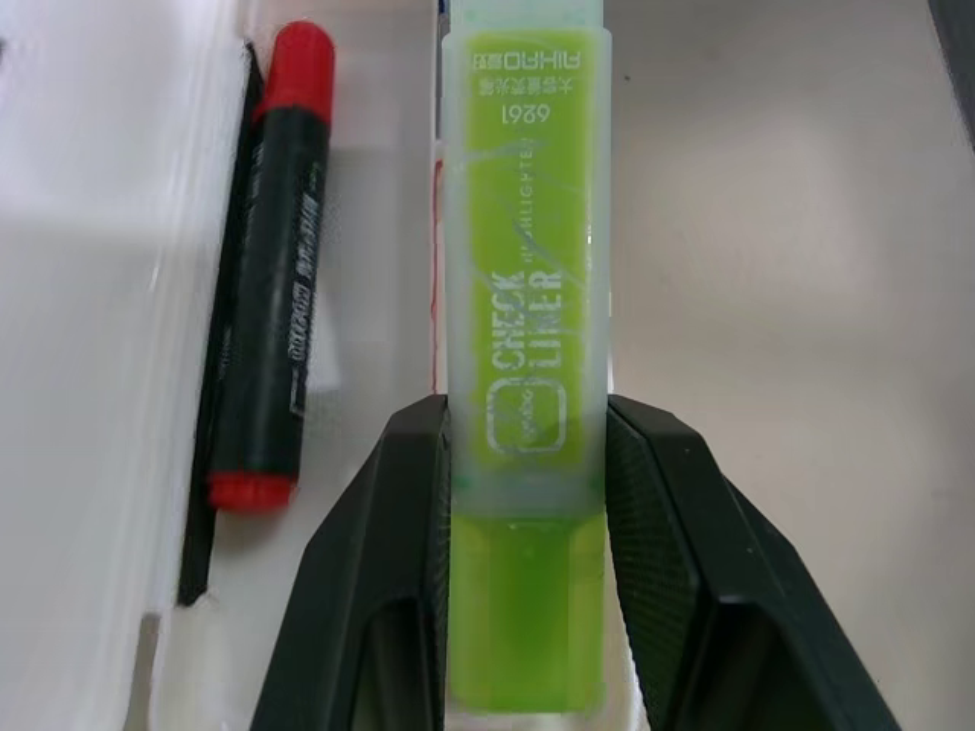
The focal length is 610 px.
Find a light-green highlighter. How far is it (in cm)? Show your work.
Pixel: (526, 352)
Opposite edges: (448, 362), (607, 362)
Size in the image = 607 - 448 = 159 px
Real size: about 2.4 cm
Depth = focal length * real size / size in the image = 610 * 2.4 / 159 = 9.2 cm
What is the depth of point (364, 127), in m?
0.16
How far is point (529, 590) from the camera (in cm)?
9.3
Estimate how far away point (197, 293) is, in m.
0.13
